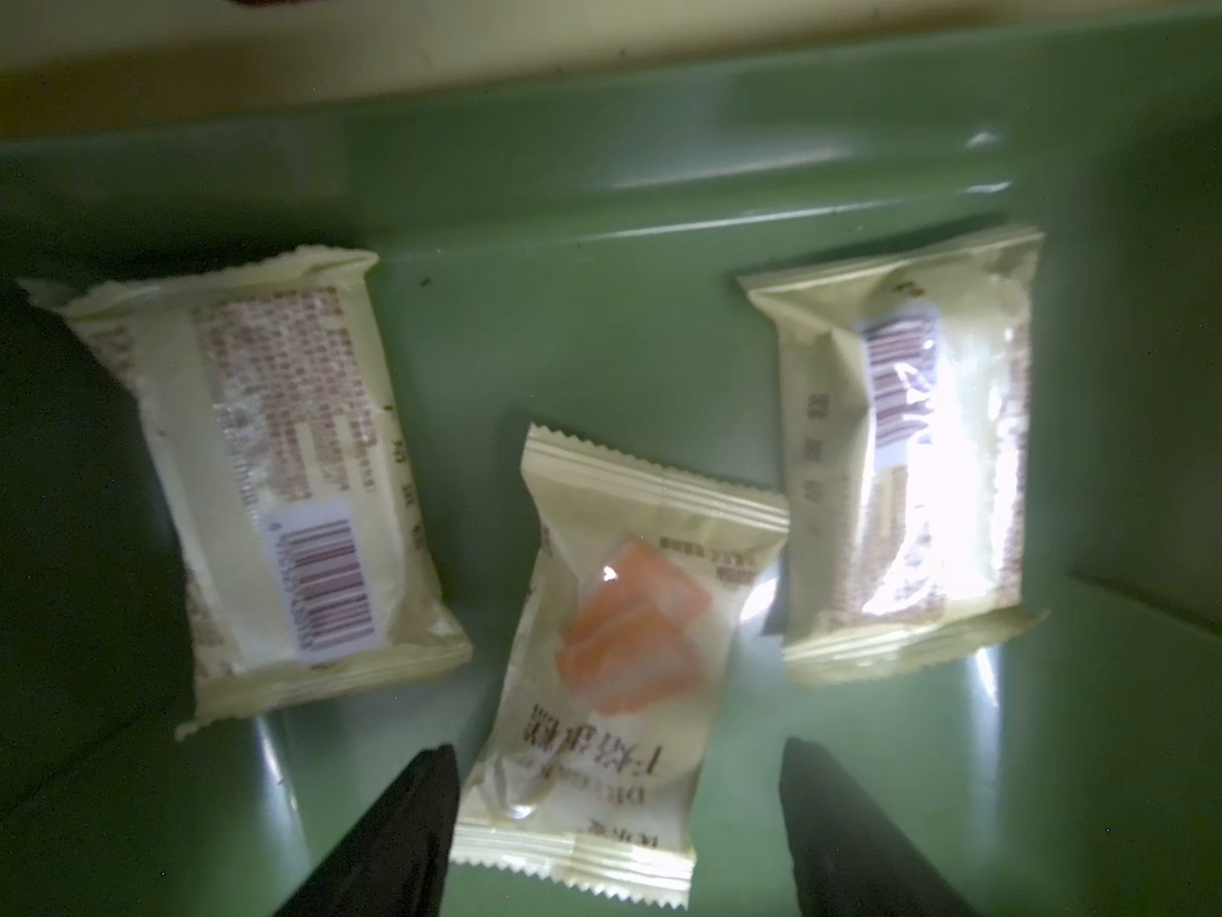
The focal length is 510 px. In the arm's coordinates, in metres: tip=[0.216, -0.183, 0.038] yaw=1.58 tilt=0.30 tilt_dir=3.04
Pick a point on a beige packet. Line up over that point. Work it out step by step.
Beige packet: at (245, 354)
Where the gripper would land: (624, 721)
Gap right in the picture ≈ -0.067 m
Gap up in the picture ≈ 0.069 m
Picture right, in the arm's axes = (cos(yaw), sin(yaw)) = (cos(1.58), sin(1.58)) = (-0.009, 1.000)
Picture up, in the arm's axes = (-sin(yaw), cos(yaw)) = (-1.000, -0.009)
Move = gap right * picture right + gap up * picture up = -0.067 * (-0.009, 1.000) + 0.069 * (-1.000, -0.009) = (-0.068, -0.068) m
Target = tip + move = (0.216, -0.183) + (-0.068, -0.068) = (0.148, -0.251) m
Distance to move = sqrt((-0.068)^2 + (-0.068)^2) = 0.096 m
Lined up before moving (within 0.02 m)? 0.096 >= 0.02, so no
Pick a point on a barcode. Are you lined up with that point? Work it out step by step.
Barcode: at (311, 533)
Where the gripper would land: (624, 721)
Gap right in the picture ≈ -0.059 m
Gap up in the picture ≈ 0.039 m
Picture right, in the arm's axes = (cos(yaw), sin(yaw)) = (cos(1.58), sin(1.58)) = (-0.009, 1.000)
Picture up, in the arm's axes = (-sin(yaw), cos(yaw)) = (-1.000, -0.009)
Move = gap right * picture right + gap up * picture up = -0.059 * (-0.009, 1.000) + 0.039 * (-1.000, -0.009) = (-0.038, -0.059) m
Target = tip + move = (0.216, -0.183) + (-0.038, -0.059) = (0.178, -0.242) m
Distance to move = sqrt((-0.038)^2 + (-0.059)^2) = 0.070 m
Lined up (within 0.02 m)? 0.070 >= 0.02, so no
